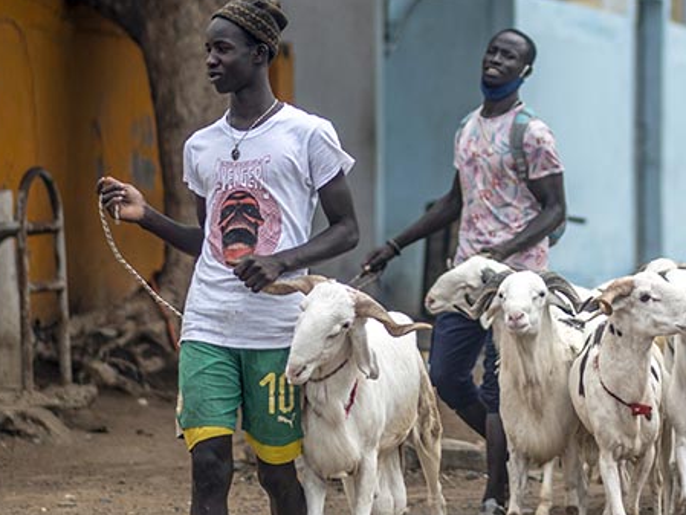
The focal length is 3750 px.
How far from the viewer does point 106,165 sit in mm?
27520

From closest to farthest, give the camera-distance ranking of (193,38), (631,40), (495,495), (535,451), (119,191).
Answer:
(119,191), (535,451), (495,495), (193,38), (631,40)

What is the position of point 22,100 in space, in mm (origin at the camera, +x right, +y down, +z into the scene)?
(-2187, -1072, 25517)

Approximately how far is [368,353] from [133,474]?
780cm

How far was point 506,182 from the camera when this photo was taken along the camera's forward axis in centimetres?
1616

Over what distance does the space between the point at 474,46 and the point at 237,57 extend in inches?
794

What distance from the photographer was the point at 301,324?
38.5 ft

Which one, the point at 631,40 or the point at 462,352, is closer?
the point at 462,352

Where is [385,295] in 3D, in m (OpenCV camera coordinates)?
(0.37, 0.33, 32.24)

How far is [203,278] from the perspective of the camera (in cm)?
1202

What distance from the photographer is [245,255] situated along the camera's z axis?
11804 mm

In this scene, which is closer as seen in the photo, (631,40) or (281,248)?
(281,248)

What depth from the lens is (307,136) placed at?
12029 millimetres

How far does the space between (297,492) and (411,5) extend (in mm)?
20445

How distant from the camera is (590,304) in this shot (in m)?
14.4

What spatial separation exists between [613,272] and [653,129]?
222 centimetres

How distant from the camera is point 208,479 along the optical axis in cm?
1175

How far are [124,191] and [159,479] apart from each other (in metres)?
7.94

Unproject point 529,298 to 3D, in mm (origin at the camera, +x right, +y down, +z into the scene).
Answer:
(679, 150, 13644)

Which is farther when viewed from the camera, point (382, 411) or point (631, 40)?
point (631, 40)

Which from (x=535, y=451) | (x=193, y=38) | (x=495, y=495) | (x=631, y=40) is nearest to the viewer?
(x=535, y=451)

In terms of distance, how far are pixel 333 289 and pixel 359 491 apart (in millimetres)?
934

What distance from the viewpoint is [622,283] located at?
13.6 meters
